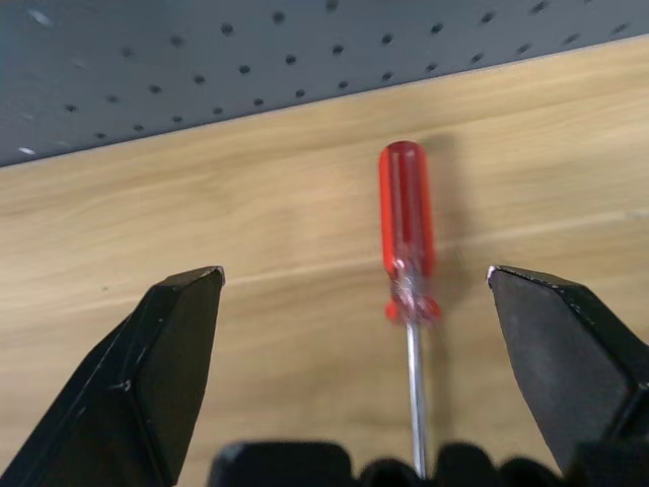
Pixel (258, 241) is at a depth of 0.21m.
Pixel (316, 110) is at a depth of 0.23m.
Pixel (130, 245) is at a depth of 0.23m.
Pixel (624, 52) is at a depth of 0.20m.
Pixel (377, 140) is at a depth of 0.21m.
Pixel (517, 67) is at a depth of 0.21m.
